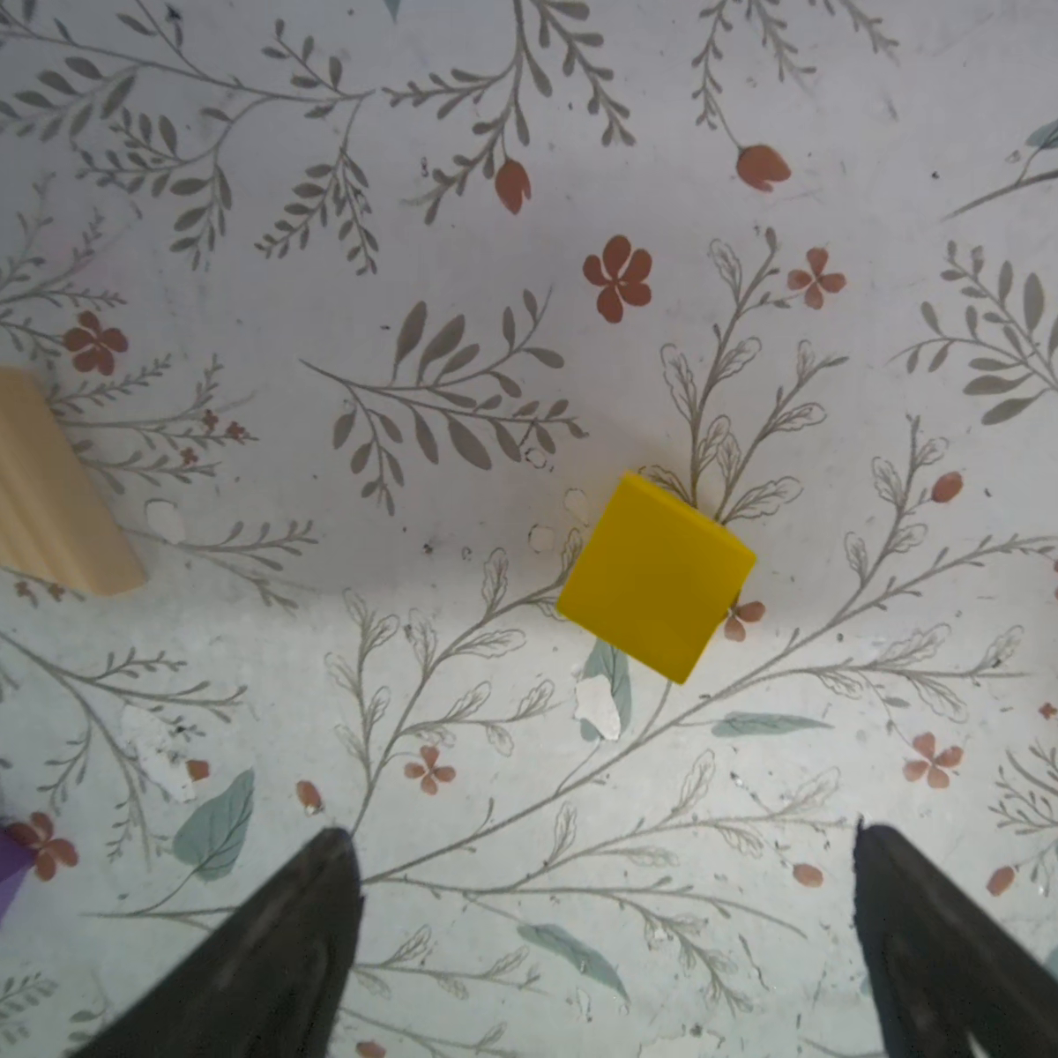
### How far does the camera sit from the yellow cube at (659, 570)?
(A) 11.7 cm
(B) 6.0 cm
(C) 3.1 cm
A

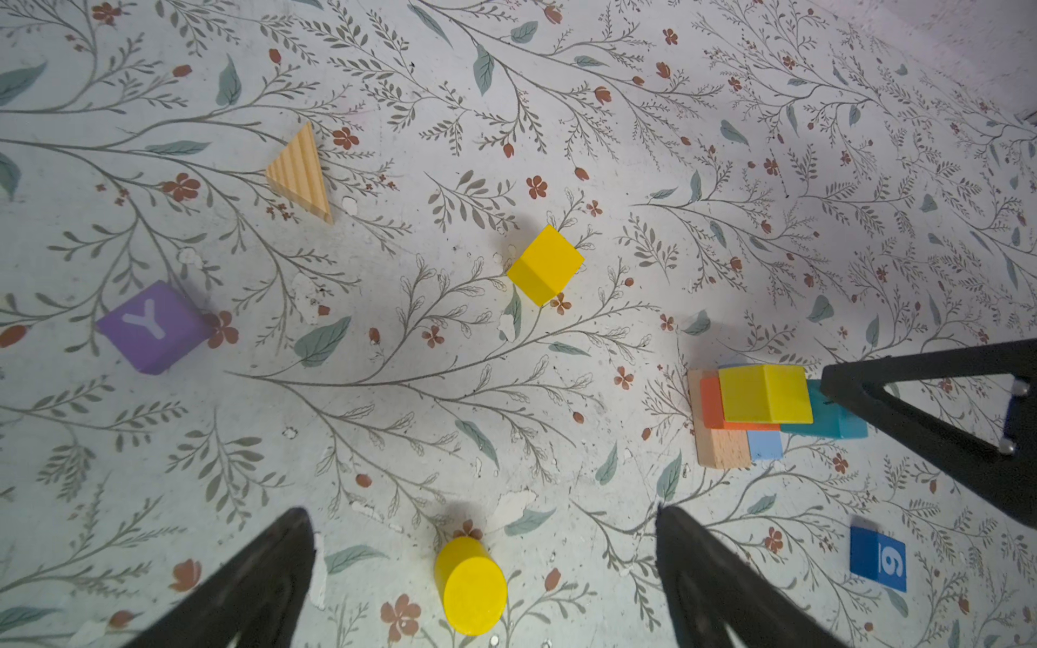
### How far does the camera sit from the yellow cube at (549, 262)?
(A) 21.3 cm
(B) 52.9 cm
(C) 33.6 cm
A

